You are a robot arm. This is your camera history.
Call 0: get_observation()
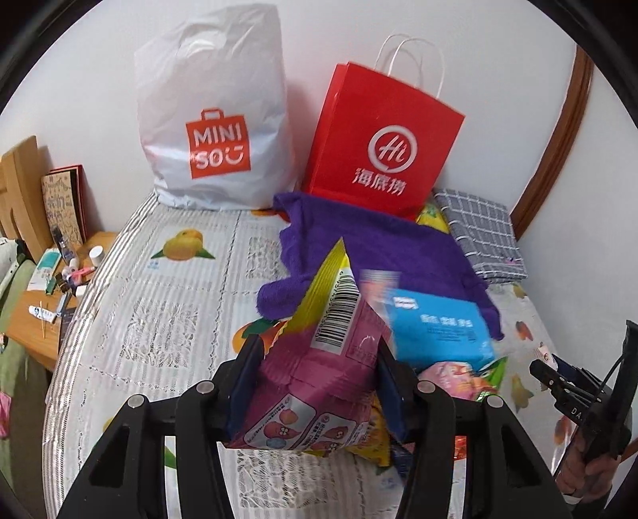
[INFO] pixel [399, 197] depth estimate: 16 inches
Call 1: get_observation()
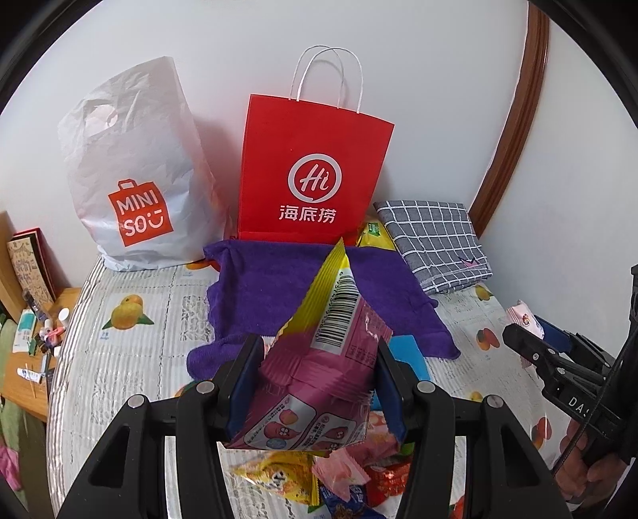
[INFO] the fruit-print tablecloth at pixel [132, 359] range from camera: 9 inches
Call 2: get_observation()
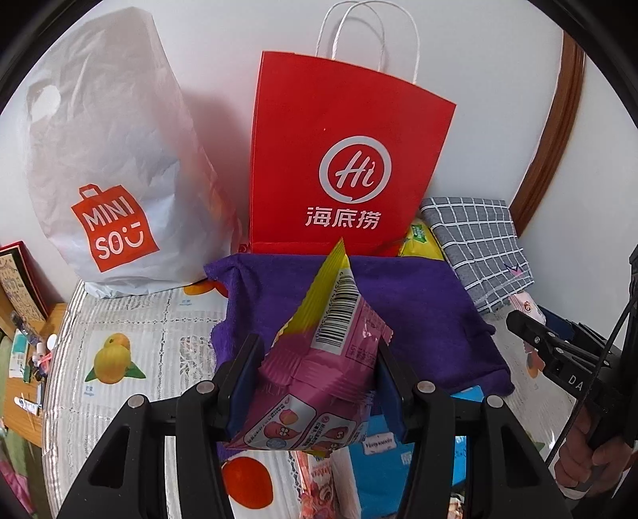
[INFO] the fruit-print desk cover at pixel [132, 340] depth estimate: 9 inches
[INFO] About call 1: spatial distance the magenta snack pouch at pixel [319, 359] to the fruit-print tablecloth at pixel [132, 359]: 11 inches
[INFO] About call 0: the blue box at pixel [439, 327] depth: 9 inches
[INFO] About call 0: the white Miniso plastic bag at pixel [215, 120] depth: 10 inches
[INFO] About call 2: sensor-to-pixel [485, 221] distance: 17 inches
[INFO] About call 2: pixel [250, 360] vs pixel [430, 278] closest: pixel [250, 360]
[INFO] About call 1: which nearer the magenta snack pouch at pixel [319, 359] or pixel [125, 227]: the magenta snack pouch at pixel [319, 359]
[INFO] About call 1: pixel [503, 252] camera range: 23 inches
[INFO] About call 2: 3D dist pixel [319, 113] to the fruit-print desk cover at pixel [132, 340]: 12 inches
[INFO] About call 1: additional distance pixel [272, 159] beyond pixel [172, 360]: 3 inches
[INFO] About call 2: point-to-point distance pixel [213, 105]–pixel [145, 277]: 9 inches
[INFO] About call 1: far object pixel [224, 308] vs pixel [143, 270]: pixel [143, 270]
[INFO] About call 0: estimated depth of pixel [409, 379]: 3 inches
